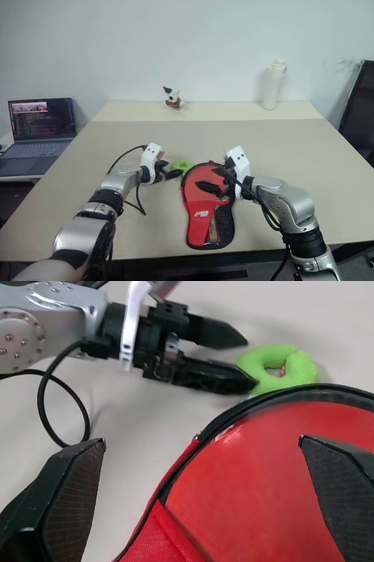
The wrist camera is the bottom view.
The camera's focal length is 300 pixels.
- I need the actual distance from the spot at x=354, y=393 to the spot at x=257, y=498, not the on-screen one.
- 96 mm
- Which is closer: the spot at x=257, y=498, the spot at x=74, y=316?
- The spot at x=257, y=498
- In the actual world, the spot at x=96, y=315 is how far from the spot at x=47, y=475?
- 211 mm
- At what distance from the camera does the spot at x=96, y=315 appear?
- 249 mm
